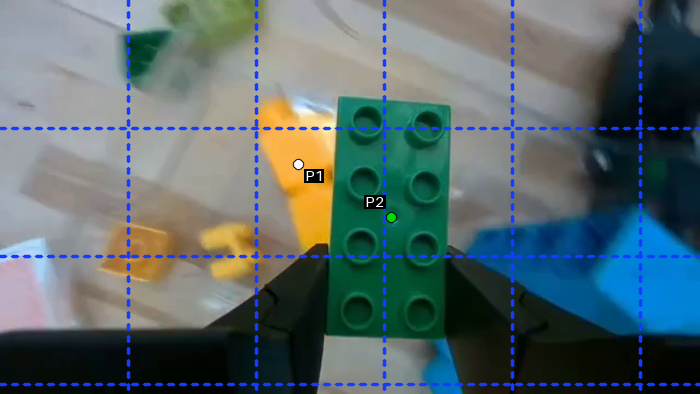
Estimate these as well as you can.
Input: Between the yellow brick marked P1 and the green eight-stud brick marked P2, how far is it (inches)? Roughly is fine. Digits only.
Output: 5
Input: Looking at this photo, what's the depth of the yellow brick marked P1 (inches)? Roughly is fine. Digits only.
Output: 8
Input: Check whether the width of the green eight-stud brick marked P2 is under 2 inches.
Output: Yes.
